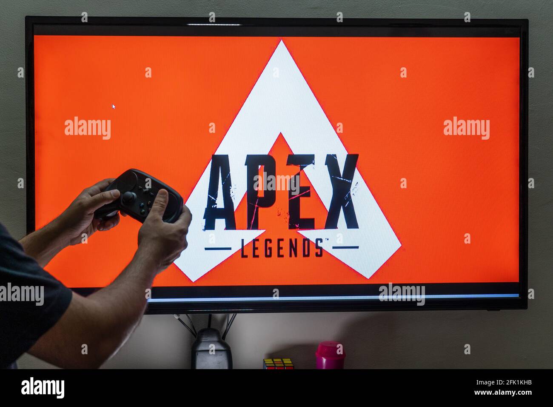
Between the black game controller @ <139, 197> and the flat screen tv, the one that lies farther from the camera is the flat screen tv.
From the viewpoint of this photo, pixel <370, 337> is one hundred fourteen centimetres away.
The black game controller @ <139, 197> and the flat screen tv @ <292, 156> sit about thirty-one centimetres from each other.
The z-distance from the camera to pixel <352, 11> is one hundred thirteen centimetres.
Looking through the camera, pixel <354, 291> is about one hundred eight centimetres away.
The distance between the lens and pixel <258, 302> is one hundred seven centimetres.
